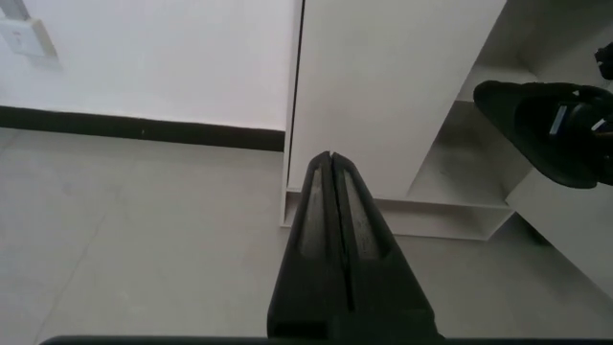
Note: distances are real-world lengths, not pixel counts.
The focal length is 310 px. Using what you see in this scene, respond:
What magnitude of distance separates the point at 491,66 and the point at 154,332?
70.4 centimetres

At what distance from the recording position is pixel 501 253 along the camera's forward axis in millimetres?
645

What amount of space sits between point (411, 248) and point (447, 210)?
14.0cm

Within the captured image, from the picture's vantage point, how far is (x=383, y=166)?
493mm

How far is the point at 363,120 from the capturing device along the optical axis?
0.428 metres

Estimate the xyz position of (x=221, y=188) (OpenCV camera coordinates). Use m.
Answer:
(-0.175, 0.024, 0.651)

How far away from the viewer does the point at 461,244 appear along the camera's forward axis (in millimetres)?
649

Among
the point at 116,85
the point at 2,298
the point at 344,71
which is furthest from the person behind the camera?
the point at 116,85

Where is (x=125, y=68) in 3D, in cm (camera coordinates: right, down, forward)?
(-35.4, -21.4, 60.7)

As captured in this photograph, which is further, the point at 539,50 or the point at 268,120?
the point at 268,120

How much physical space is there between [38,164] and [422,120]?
2.478 feet

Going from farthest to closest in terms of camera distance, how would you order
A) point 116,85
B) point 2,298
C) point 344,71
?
point 116,85 → point 2,298 → point 344,71

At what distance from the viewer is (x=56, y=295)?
0.492 metres

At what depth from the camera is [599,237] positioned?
1.452 feet

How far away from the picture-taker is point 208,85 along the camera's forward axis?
0.631m

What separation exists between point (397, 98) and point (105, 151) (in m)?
0.626

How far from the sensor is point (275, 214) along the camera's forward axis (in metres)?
0.628

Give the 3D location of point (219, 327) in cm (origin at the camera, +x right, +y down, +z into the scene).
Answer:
(-13.5, 23.7, 48.8)

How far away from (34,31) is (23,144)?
10.44 inches

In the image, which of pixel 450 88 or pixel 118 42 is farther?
pixel 118 42

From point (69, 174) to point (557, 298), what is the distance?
1.009 metres

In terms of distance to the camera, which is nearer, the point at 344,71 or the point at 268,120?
the point at 344,71

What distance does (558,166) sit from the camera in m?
0.314
